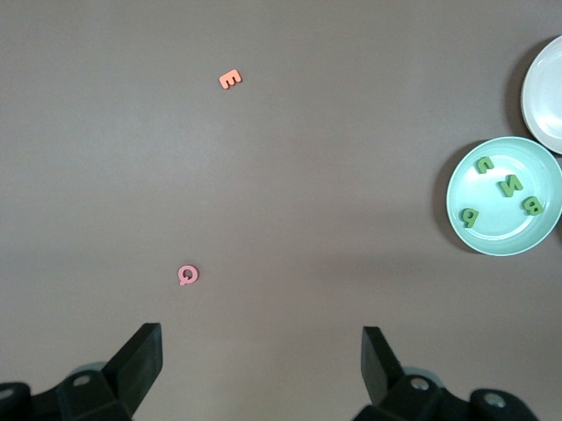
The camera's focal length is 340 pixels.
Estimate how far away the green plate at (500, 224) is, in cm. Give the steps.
Actual size: about 19.9 cm
Opposite edges: (504, 137), (504, 255)
Size in the image = 255 - 137 = 118 px
Distance from the camera = focal length * actual size / size in the image = 340 * 19.9 / 118 = 57.3 cm
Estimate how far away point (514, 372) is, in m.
0.63
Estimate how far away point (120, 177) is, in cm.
57.2
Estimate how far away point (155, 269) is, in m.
0.59
